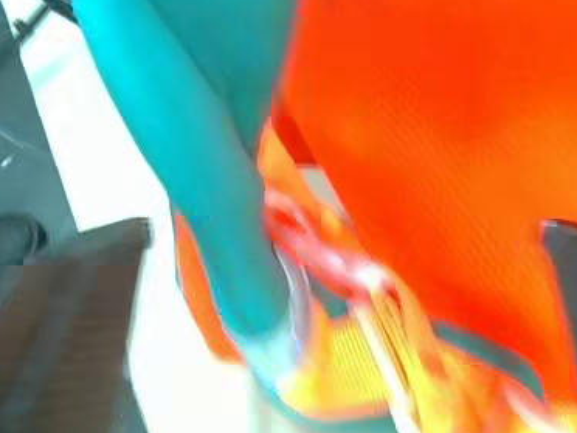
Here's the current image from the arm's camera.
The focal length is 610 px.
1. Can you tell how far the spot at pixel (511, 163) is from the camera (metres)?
0.115 metres
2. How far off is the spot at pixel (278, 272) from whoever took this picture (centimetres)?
10.5 centimetres
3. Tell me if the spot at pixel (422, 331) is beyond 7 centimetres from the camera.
yes
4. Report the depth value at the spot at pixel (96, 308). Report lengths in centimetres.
8.1 centimetres
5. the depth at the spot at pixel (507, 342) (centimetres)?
12.0 centimetres
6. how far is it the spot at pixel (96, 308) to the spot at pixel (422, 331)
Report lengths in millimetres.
61 millimetres
